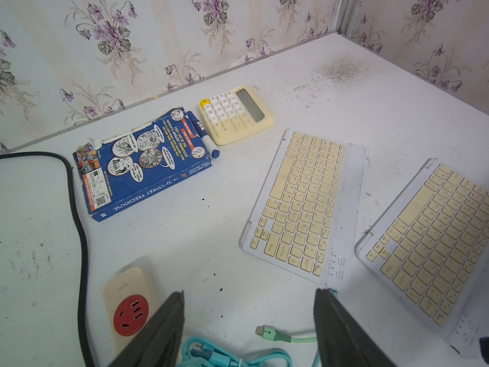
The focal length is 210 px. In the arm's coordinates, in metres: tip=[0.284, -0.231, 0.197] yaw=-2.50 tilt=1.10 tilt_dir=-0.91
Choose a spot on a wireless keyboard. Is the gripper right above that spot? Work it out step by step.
Wireless keyboard: at (308, 201)
Spot straight below the gripper: (256, 328)
Error right in the picture ≈ 0.083 m
Error up in the picture ≈ 0.156 m
Picture right, in the arm's axes = (cos(yaw), sin(yaw)) = (cos(-2.50), sin(-2.50)) = (-0.801, -0.598)
Picture up, in the arm's axes = (-sin(yaw), cos(yaw)) = (0.598, -0.801)
Move = error right × picture right + error up × picture up = 0.083 × (-0.801, -0.598) + 0.156 × (0.598, -0.801) = (0.027, -0.175) m
Goal = tip + move = (0.284, -0.231) + (0.027, -0.175) = (0.311, -0.406) m
Length of the move = √(0.027² + (-0.175)²) = 0.177 m
Lined up (within 0.02 m)? 0.177 ≥ 0.02, so no
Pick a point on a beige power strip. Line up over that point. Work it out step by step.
Beige power strip: at (131, 299)
Spot straight below the gripper: (256, 328)
Error right in the picture ≈ -0.139 m
Error up in the picture ≈ 0.024 m
Picture right, in the arm's axes = (cos(yaw), sin(yaw)) = (cos(-2.50), sin(-2.50)) = (-0.801, -0.598)
Picture up, in the arm's axes = (-sin(yaw), cos(yaw)) = (0.598, -0.801)
Move = error right × picture right + error up × picture up = -0.139 × (-0.801, -0.598) + 0.024 × (0.598, -0.801) = (0.126, 0.064) m
Goal = tip + move = (0.284, -0.231) + (0.126, 0.064) = (0.410, -0.167) m
Length of the move = √(0.126² + 0.064²) = 0.141 m
Lined up to begin with (within 0.02 m)? 0.141 ≥ 0.02, so no
